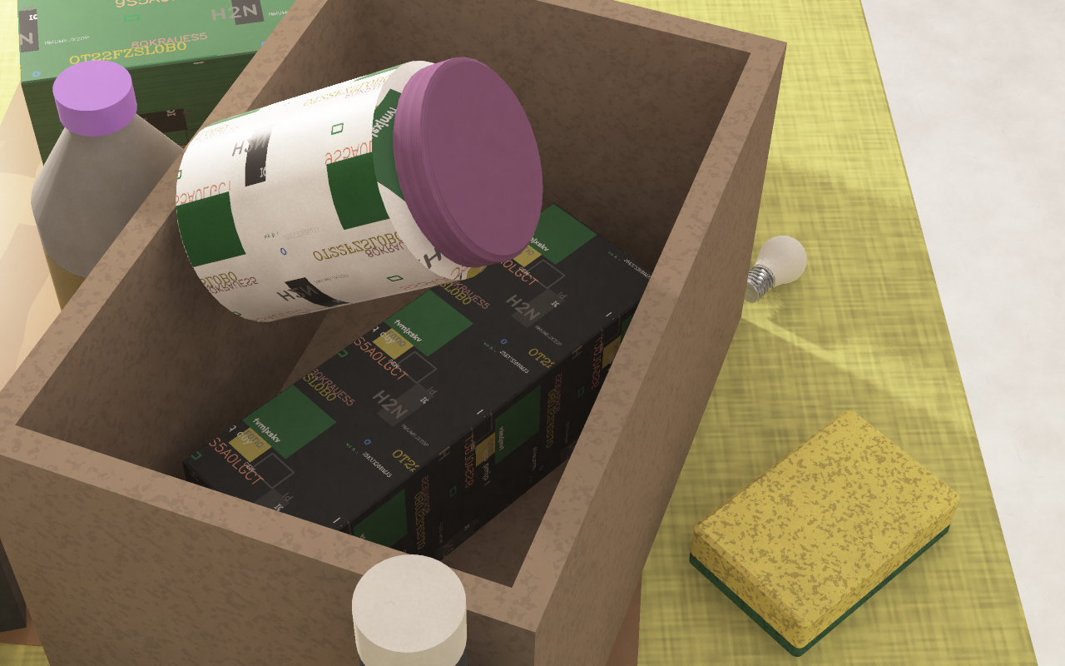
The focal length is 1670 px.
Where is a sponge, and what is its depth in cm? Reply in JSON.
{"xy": [822, 531], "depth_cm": 70.3}
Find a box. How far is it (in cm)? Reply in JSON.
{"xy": [443, 400], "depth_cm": 67.9}
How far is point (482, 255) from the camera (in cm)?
57.2
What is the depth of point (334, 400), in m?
0.678
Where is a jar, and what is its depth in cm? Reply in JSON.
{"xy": [360, 190], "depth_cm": 56.4}
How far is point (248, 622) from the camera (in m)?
0.566
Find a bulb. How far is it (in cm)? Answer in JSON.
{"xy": [775, 266], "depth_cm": 81.4}
